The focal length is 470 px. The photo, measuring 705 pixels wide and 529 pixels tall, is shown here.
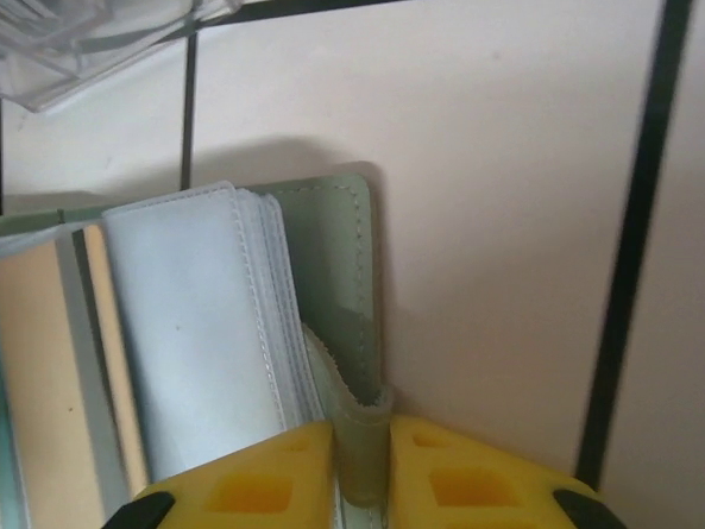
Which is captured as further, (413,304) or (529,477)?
(413,304)

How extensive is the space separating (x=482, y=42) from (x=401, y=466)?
70mm

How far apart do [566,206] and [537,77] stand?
2.1 centimetres

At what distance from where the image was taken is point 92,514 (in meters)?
0.12

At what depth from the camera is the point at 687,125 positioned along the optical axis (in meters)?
0.07

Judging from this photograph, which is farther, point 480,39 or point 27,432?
point 27,432

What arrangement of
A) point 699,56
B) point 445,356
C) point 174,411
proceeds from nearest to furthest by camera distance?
point 699,56, point 445,356, point 174,411

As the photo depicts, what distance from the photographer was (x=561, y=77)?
0.07m

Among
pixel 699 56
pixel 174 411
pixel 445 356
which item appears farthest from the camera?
pixel 174 411

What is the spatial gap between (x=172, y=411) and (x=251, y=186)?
2.19 inches

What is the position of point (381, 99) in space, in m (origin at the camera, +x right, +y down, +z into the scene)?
(0.005, -0.032, 0.090)

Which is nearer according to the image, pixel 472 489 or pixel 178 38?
pixel 472 489

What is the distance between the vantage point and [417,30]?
0.09m

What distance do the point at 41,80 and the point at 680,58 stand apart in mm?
157

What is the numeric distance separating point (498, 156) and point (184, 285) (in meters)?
0.07

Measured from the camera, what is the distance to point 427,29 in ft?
0.28

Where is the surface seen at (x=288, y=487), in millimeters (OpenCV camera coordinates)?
(-9, 33, 68)

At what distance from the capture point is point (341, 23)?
0.09 meters

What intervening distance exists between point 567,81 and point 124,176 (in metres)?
0.12

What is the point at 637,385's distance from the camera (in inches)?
2.82

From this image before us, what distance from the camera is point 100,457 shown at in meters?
0.11

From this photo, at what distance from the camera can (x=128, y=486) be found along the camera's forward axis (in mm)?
113

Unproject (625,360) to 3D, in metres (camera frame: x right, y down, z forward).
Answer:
(0.042, 0.015, 0.072)
